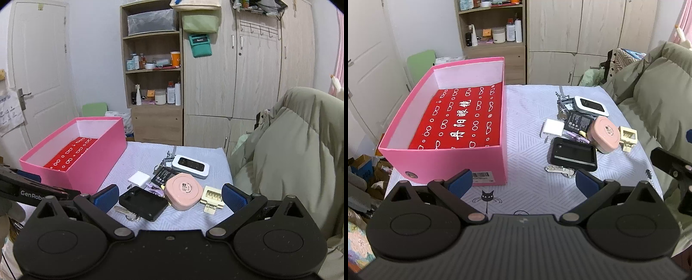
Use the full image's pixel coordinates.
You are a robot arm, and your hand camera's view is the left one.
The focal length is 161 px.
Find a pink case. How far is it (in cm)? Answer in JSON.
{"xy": [184, 191], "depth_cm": 31.1}
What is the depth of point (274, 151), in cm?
26.9
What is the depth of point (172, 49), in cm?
118.4
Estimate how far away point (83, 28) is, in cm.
119.3
